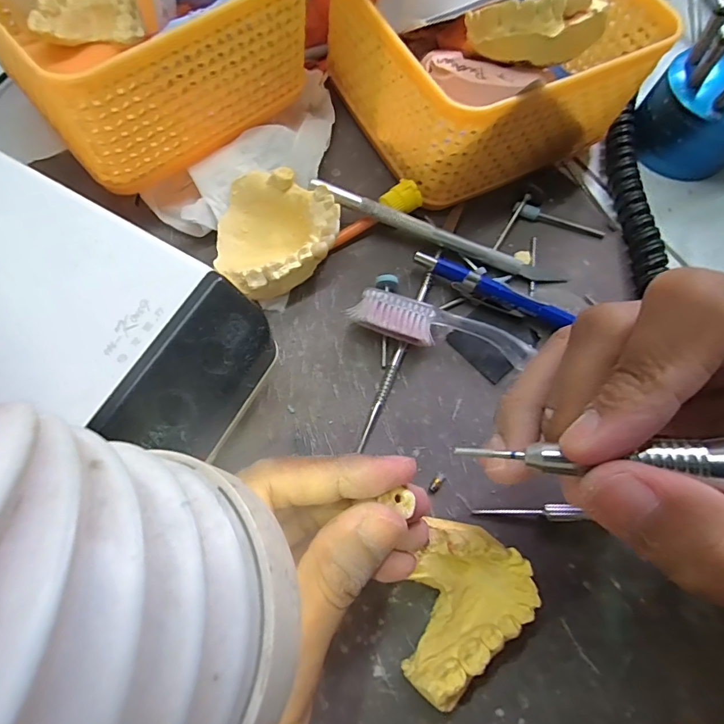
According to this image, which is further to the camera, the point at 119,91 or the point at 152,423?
the point at 119,91

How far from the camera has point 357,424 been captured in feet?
0.692

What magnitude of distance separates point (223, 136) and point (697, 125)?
24.5 cm

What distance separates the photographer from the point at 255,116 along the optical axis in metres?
0.238

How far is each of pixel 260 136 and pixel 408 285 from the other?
110 millimetres

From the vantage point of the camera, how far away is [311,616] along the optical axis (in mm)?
123

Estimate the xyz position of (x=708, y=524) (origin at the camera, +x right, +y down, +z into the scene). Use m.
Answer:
(0.069, 0.033, 0.101)

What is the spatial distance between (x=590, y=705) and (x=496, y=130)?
24.1cm

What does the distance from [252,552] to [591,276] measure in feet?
0.776

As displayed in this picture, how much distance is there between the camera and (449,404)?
0.718 feet

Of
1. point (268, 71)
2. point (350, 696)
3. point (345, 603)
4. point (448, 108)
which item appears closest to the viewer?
point (345, 603)

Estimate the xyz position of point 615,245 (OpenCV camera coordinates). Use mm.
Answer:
(133, -62, 262)

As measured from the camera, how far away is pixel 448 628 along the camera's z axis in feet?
0.579

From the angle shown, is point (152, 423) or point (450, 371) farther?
point (450, 371)

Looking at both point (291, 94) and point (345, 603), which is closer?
point (345, 603)

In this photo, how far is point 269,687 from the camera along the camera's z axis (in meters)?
0.070

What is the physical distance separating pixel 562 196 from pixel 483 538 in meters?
0.194

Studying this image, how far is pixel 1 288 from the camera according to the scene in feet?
0.473

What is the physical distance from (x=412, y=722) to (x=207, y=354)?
0.158m

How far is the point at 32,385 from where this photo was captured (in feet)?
0.435

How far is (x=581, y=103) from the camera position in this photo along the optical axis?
235 millimetres

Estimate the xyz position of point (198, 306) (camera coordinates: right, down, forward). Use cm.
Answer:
(-5.7, -1.9, 15.0)

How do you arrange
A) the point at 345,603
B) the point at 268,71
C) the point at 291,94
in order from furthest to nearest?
the point at 291,94 → the point at 268,71 → the point at 345,603
